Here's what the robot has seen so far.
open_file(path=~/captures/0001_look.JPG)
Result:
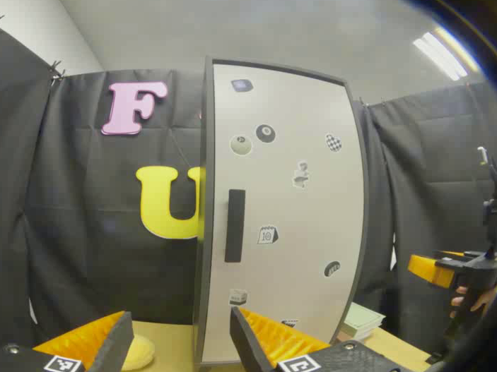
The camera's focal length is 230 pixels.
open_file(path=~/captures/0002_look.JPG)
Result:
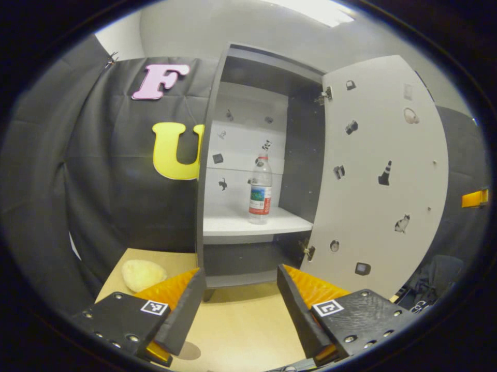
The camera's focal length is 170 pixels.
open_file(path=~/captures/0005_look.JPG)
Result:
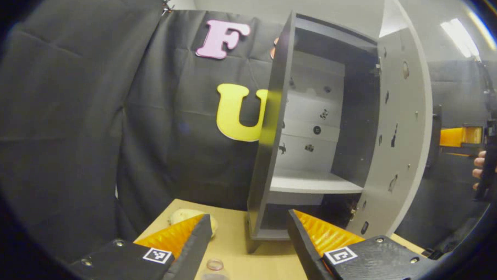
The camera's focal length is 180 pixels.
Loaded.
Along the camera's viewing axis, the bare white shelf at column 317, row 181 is 23.6 inches out.
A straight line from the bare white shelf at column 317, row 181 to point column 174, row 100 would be 31.8 inches long.
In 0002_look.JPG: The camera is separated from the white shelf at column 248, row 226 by 18.4 inches.
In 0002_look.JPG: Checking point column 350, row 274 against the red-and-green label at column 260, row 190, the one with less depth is point column 350, row 274.
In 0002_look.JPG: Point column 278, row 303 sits 18.6 inches from the camera.
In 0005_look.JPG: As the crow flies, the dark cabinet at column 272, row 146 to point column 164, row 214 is 25.3 inches.
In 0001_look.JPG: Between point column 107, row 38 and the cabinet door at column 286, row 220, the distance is 103.8 inches.
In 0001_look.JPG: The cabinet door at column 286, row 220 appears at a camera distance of 17.4 inches.
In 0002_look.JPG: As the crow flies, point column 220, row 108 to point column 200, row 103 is 9.1 inches.
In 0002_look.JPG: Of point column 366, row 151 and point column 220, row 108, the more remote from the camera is point column 220, row 108.
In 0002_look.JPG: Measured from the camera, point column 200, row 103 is 30.2 inches away.
